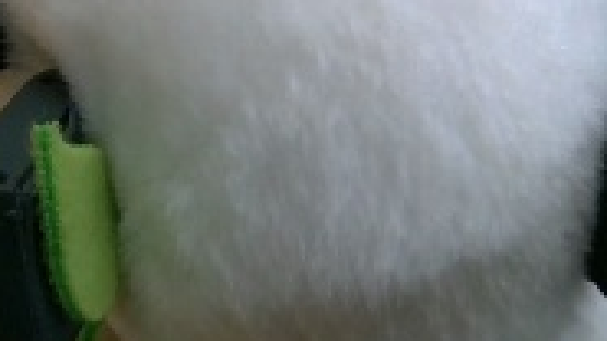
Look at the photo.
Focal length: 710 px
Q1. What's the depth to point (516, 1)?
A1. about 75 mm

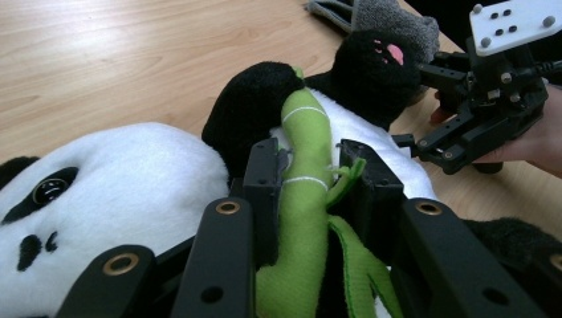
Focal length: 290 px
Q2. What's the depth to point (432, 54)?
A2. about 316 mm

